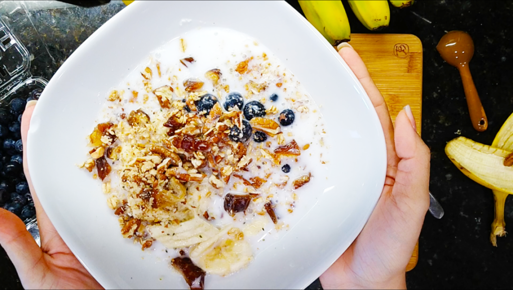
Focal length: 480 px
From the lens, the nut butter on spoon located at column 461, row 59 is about 532 millimetres away.
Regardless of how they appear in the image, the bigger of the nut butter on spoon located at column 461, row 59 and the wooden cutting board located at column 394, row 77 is the wooden cutting board.
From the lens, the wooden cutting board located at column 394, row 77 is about 513 millimetres away.
